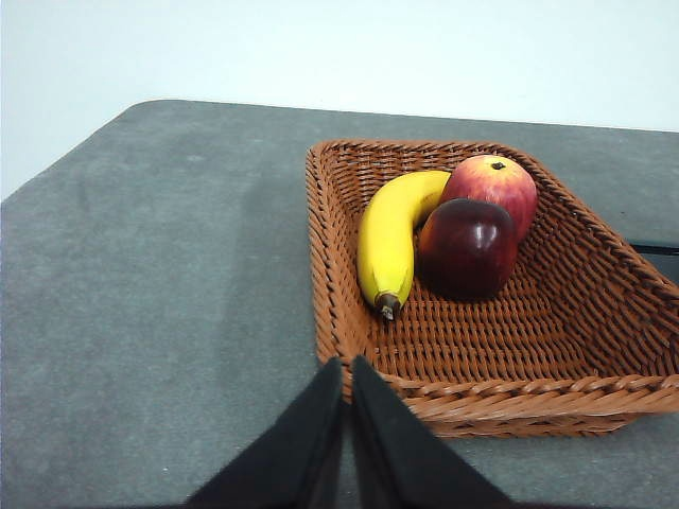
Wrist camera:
the spot at column 594, row 374 or the spot at column 1, row 228 farther away - the spot at column 1, row 228
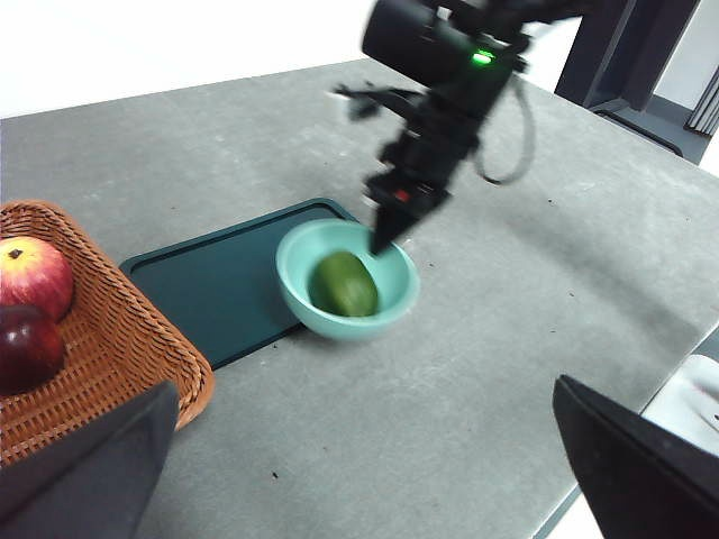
the spot at column 455, row 199 or the spot at column 106, row 430 farther away - the spot at column 455, row 199
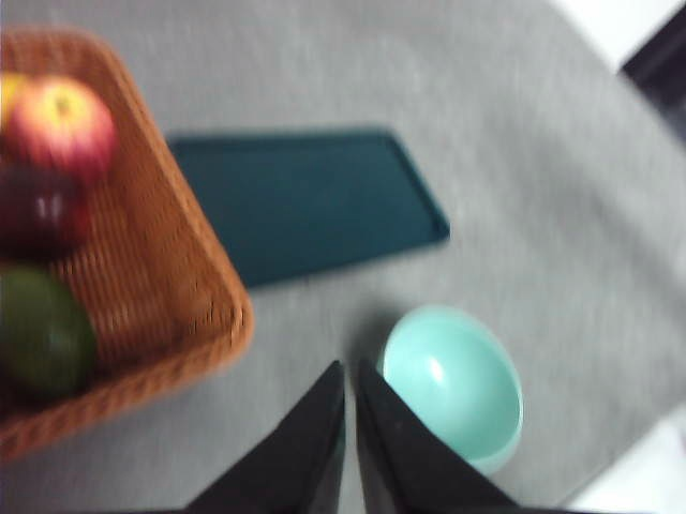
the spot at column 73, row 429 or the spot at column 401, row 329 farther away - the spot at column 401, row 329
